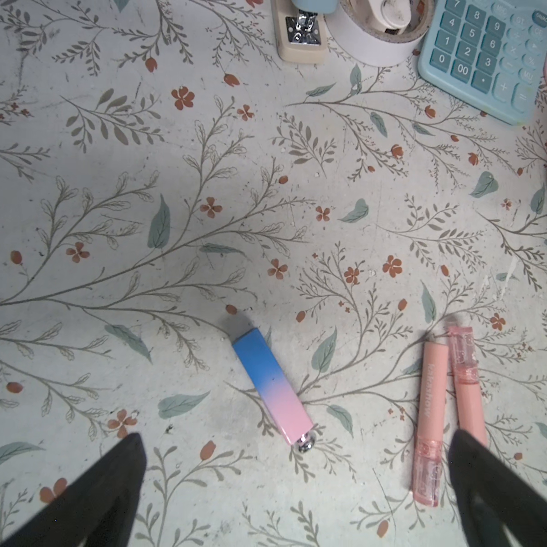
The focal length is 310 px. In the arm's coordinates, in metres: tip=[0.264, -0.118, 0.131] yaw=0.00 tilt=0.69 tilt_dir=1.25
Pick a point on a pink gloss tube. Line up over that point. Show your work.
Pink gloss tube: at (436, 352)
Spot straight below the gripper: (255, 392)
Gap right in the image ≈ 0.132 m
Gap up in the image ≈ 0.019 m
Image right, in the arm's axes = (cos(yaw), sin(yaw)) = (cos(0.00), sin(0.00)) = (1.000, 0.000)
Image up, in the arm's axes = (-sin(yaw), cos(yaw)) = (0.000, 1.000)
Move = gap right × image right + gap up × image up = 0.132 × (1.000, 0.000) + 0.019 × (0.000, 1.000) = (0.132, 0.019) m
Goal = tip + move = (0.264, -0.118) + (0.132, 0.019) = (0.396, -0.099) m
Length of the move = √(0.132² + 0.019²) = 0.133 m
Already lined up (within 0.02 m)? 0.133 ≥ 0.02, so no
